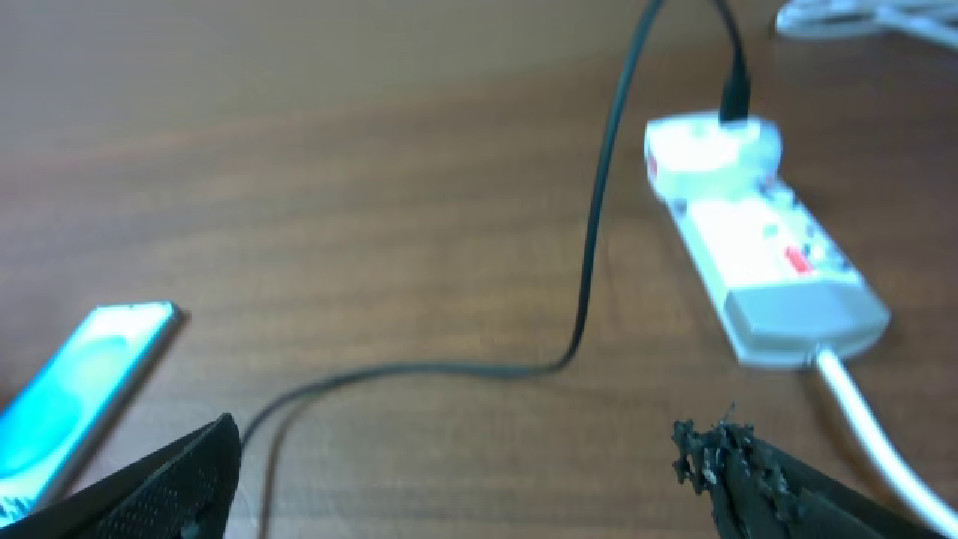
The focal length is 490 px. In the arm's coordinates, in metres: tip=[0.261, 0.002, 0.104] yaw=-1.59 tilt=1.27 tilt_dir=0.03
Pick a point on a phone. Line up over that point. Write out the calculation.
Phone: at (62, 412)
Where the gripper would land: below the image
Offset right in the image ≈ -0.246 m
Offset up in the image ≈ 0.093 m
Image right, in the arm's axes = (cos(yaw), sin(yaw)) = (cos(-1.59), sin(-1.59)) = (-0.019, -1.000)
Image up, in the arm's axes = (-sin(yaw), cos(yaw)) = (1.000, -0.019)
Move = offset right × image right + offset up × image up = -0.246 × (-0.019, -1.000) + 0.093 × (1.000, -0.019) = (0.098, 0.244) m
New position = tip + move = (0.261, 0.002) + (0.098, 0.244) = (0.359, 0.246) m
Length of the move = √(0.098² + 0.244²) = 0.263 m
Lined up before moving (within 0.02 m)? 0.263 ≥ 0.02, so no
